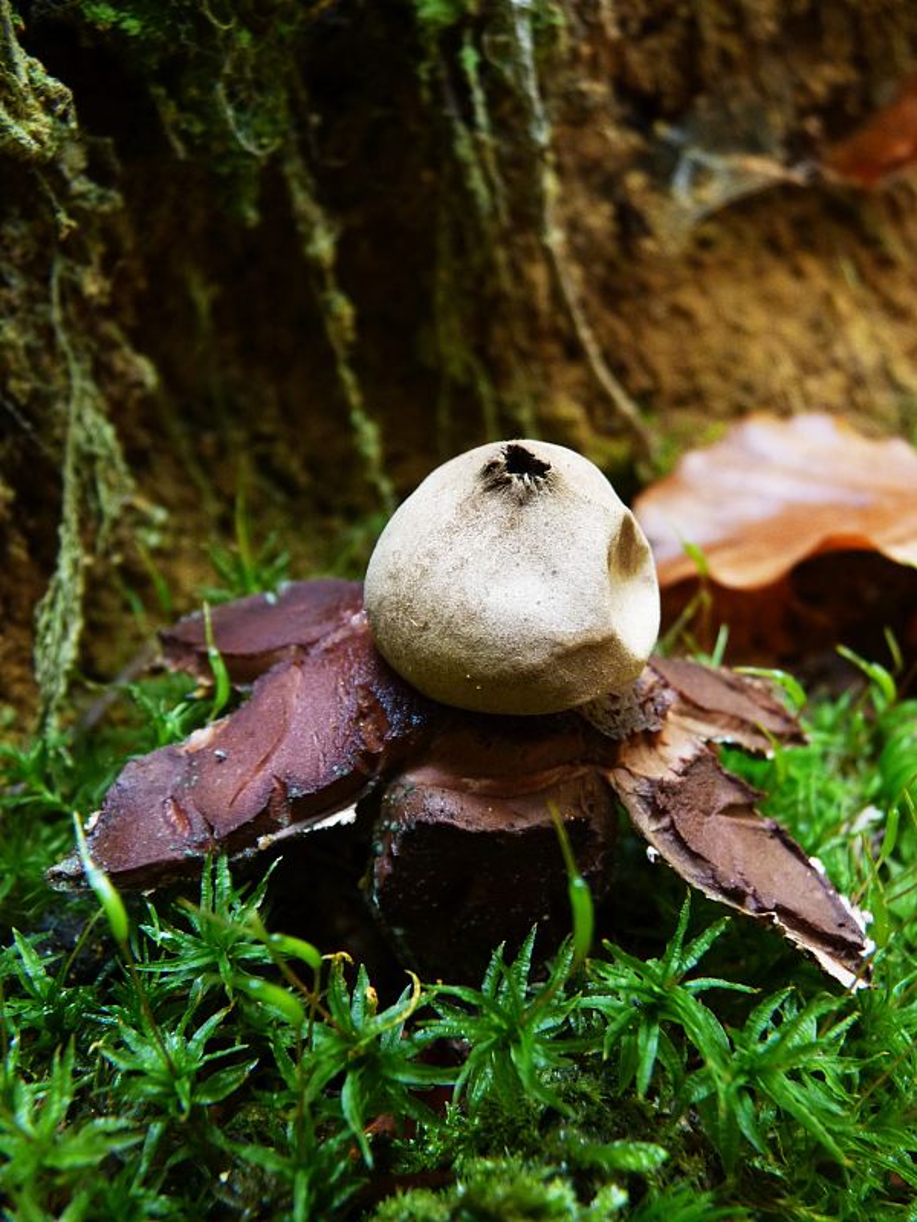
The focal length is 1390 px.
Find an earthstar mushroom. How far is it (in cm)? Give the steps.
Location: (460, 753)
Edges: (136, 759), (790, 741)
Size in pixels = sqrt((790 - 136)^2 + (759 - 741)^2) = 654 px
True size: about 5.7 cm
Depth = focal length * true size / size in pixels = 1390 * 5.7 / 654 = 12.1 cm
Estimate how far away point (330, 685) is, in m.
0.127
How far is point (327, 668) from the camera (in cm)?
12.9
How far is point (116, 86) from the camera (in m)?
0.142
